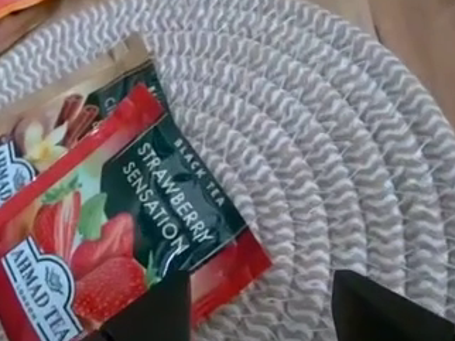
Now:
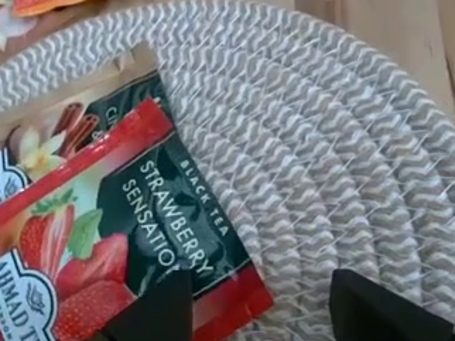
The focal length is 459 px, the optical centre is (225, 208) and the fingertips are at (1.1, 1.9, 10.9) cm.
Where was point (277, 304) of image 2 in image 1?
[275, 264]
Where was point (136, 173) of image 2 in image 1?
[134, 156]
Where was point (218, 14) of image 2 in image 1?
out of view
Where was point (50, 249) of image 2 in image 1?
[62, 234]
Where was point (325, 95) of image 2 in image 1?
[305, 69]
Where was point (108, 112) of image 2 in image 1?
[106, 102]
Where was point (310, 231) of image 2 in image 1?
[299, 196]
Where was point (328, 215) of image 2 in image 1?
[315, 180]
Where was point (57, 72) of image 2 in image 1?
[48, 67]
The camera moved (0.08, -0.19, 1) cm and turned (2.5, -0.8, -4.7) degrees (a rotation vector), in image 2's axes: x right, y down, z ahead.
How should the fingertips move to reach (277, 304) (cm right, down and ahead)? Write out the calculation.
In image 1: (275, 264)
Lens distortion: small
Corrected for the turn = (275, 264) rotated by (-2.5, 0.8, 4.7) degrees = (276, 289)
Parallax in y = 289 − 304 = -15 px
Pixels from centre = 289 − 208 = 81 px
Depth = (focal length × move down − pixels from centre × move ahead) ÷ parallax = (459 × (-0.19) − 81 × 1) ÷ (-15) = (-87.21 − 81) ÷ (-15) = -168.21 ÷ (-15) = 11.2 cm
Right of the camera = (x − centre x) × depth ÷ focal length = (277 − 225) × 11.2 ÷ 459 = 1.3 cm
Down from the camera = (y − centre y) × depth ÷ focal length = (304 − 208) × 11.2 ÷ 459 = 2.3 cm
From the fingertips = (right, down, depth) − fingertips = (1.3, 2.3, 11.2) − (1.1, 1.9, 10.9) = (0.2, 0.4, 0.3) cm
Between the fingers? yes
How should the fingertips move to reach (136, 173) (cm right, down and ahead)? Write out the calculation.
In image 1: (134, 156)
Lens distortion: small
Corrected for the turn = (134, 156) rotated by (-2.5, 0.8, 4.7) degrees = (145, 169)
Parallax in x = 145 − 136 = 9 px, too small to triangulate
Depth by eye ≈ 12.4 cm
Right of the camera = (x − centre x) × depth ÷ focal length = (136 − 225) × 12.4 ÷ 459 = -2.4 cm
Down from the camera = (y − centre y) × depth ÷ focal length = (173 − 208) × 12.4 ÷ 459 = -0.9 cm
From the fingertips = (right, down, depth) − fingertips = (-2.4, -0.9, 12.4) − (1.1, 1.9, 10.9) = (-3.5, -2.8, 1.5) cm
Between the fingers? no
